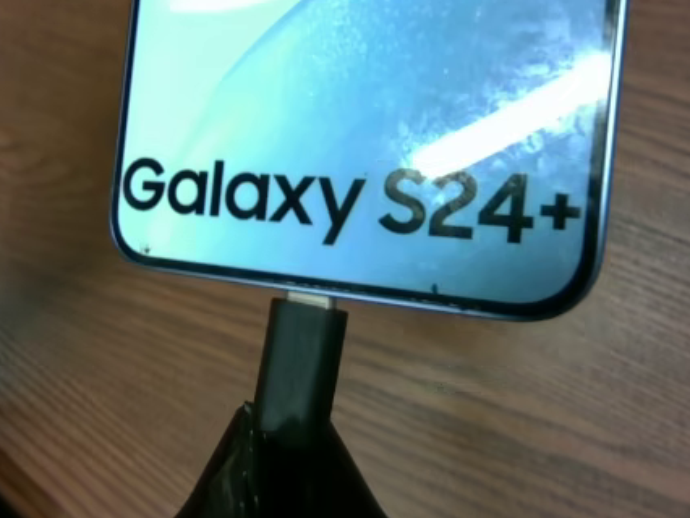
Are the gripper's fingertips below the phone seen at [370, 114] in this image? Yes.
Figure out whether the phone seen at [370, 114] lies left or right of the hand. Looks like right.
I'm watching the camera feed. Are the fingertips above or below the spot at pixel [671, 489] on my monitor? In the picture, the fingertips are above the spot at pixel [671, 489].
